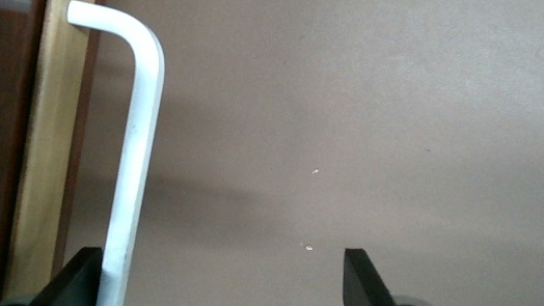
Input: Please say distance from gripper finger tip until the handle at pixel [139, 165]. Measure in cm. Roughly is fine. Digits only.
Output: 6
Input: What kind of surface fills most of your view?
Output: A smooth, brownish-gray flat surface
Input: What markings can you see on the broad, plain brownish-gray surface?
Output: It has a couple of small, pale specks on it.
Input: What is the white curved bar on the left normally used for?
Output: It looks like a handle, which is used for gripping and pulling something open.
